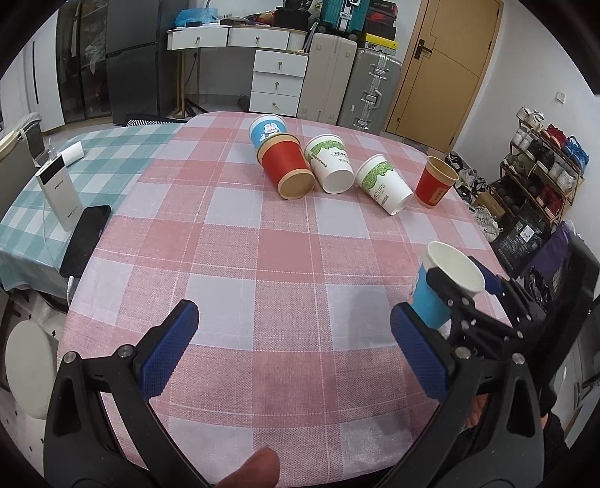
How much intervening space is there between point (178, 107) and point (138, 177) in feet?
6.47

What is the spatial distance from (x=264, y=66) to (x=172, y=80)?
3.235 feet

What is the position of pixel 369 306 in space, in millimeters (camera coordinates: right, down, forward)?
(93, 81, 265)

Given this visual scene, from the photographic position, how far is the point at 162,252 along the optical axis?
262 mm

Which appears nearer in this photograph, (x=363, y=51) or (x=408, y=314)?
(x=408, y=314)

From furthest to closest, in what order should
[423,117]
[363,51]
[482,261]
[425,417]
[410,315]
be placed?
1. [423,117]
2. [363,51]
3. [482,261]
4. [425,417]
5. [410,315]

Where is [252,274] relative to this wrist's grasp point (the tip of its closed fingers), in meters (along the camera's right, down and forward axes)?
(-0.049, 0.006, 0.137)

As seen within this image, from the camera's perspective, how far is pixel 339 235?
33.3cm

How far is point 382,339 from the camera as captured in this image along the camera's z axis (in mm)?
238

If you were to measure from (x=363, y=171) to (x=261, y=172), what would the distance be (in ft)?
0.60

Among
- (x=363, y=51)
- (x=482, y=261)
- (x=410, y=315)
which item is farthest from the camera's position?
(x=363, y=51)

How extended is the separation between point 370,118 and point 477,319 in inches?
79.52

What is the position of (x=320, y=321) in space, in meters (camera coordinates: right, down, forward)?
(0.029, 0.090, 0.243)

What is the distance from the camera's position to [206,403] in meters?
0.16

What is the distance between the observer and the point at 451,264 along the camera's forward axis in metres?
0.20

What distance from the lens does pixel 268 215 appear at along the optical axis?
33.4cm

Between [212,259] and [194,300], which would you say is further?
[212,259]

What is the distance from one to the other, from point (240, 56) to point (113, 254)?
2447 millimetres

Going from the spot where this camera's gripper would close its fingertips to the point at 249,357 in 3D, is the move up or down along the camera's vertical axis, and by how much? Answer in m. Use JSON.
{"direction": "down", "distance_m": 0.081}

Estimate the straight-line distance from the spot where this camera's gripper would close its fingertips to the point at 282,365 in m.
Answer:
0.12

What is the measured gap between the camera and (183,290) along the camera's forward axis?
0.774ft

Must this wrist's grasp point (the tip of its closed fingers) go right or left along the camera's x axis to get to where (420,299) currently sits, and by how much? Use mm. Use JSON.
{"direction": "right", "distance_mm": 123}

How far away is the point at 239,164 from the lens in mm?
408

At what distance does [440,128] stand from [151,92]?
360.6 centimetres

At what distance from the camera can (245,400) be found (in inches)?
6.88

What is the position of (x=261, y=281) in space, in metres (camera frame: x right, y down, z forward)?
(-0.038, 0.048, 0.263)

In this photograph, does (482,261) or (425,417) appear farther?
(482,261)
